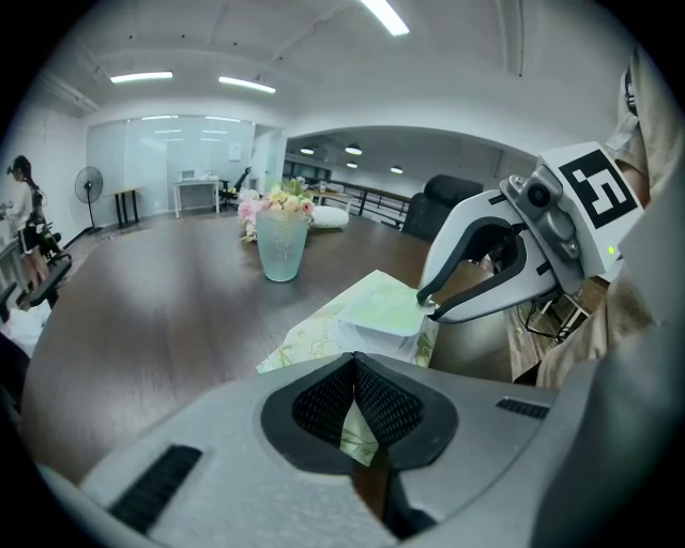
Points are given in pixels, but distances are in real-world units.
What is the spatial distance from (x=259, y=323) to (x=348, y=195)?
10.605 feet

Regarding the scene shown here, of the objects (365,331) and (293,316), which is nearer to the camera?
(365,331)

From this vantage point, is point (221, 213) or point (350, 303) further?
point (221, 213)

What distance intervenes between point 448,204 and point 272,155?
558.3 centimetres

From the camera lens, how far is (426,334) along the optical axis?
0.135 metres

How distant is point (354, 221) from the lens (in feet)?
2.742

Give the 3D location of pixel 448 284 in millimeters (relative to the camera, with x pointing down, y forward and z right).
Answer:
(27, 394, 273)

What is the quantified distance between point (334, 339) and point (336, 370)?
0.032 m

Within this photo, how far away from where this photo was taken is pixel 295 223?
0.682 ft

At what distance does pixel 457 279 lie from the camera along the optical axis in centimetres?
44.0

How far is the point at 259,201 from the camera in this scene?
0.343 meters

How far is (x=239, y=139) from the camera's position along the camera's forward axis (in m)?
3.103

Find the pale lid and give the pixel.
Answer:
[385,308]

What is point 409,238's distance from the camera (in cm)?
79.1

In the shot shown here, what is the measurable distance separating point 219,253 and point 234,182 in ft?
16.592

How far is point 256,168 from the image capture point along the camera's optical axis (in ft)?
14.052

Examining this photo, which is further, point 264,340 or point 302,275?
point 302,275

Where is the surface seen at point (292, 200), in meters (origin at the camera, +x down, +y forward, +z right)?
(-0.173, 0.350, -0.128)
